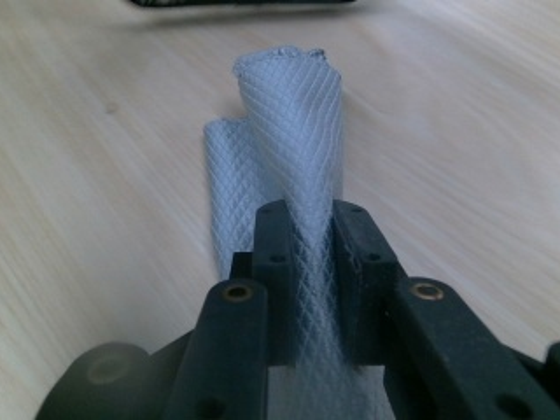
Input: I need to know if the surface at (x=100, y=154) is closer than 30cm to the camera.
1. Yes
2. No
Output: 1.
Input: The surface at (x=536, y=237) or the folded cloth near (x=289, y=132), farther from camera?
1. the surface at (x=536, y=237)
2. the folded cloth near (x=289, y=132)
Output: 1.
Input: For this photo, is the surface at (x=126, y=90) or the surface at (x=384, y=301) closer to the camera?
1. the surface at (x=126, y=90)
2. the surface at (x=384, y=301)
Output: 2.
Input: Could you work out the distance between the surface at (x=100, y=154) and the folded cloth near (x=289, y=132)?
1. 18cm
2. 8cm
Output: 2.
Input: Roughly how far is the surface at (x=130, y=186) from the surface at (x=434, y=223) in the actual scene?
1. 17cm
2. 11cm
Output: 2.
